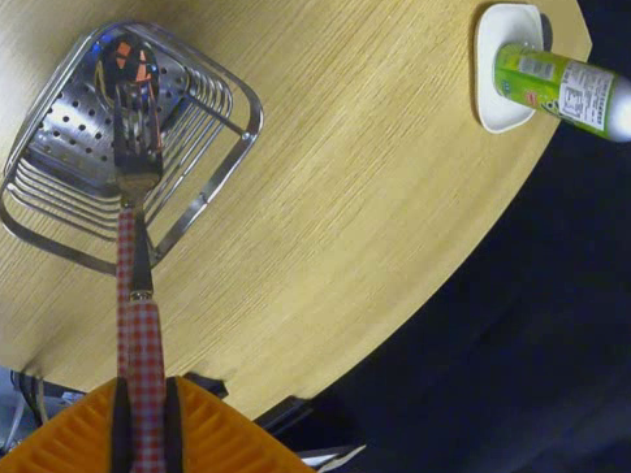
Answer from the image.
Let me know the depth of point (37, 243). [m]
0.231 metres.
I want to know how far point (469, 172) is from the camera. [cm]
40.6 centimetres.
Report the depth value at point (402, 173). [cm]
36.1 centimetres.
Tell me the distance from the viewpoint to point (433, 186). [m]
0.390 metres.
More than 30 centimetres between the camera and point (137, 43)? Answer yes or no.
No.
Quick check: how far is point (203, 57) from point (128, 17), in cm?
5.1 centimetres.
